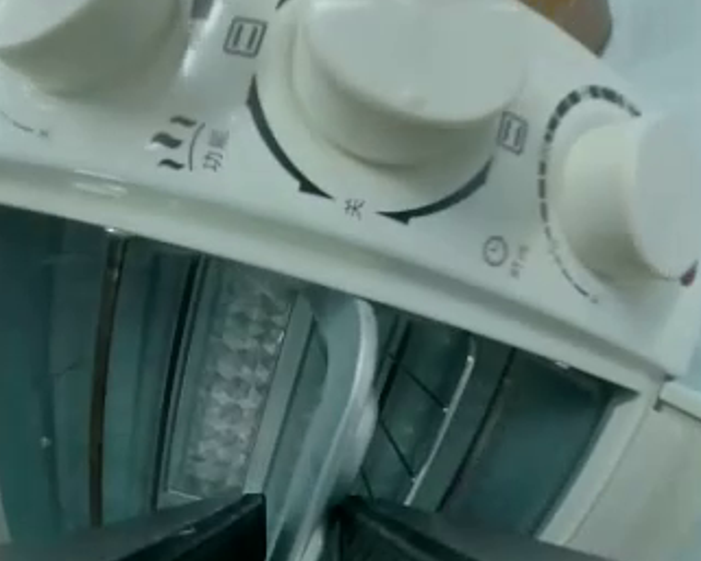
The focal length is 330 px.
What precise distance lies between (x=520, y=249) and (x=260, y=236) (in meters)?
0.05

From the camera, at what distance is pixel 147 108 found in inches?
1.97

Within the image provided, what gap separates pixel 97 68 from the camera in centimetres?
4.4

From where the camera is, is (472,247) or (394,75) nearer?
(394,75)

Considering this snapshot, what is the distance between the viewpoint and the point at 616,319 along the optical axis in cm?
7.8

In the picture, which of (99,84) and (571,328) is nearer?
(99,84)

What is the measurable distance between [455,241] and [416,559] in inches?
2.68

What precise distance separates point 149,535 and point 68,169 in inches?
3.18

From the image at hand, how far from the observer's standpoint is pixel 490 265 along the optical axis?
0.07 metres

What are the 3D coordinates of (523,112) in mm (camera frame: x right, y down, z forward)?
(37, -36, 65)

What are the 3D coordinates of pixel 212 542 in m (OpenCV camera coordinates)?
(-0.032, 0.063, 0.060)

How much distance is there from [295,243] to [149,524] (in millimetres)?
75

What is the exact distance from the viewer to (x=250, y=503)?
0.08 m

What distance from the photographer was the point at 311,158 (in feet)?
0.19

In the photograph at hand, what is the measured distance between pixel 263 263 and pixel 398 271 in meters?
0.03

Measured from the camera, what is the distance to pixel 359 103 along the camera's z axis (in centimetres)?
4.7

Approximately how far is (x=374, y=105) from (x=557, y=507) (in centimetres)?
15.1

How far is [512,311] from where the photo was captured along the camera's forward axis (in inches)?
2.89

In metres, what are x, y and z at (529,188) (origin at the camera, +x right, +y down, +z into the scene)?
(0.038, -0.020, 0.067)

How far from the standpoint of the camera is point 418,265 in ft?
0.22
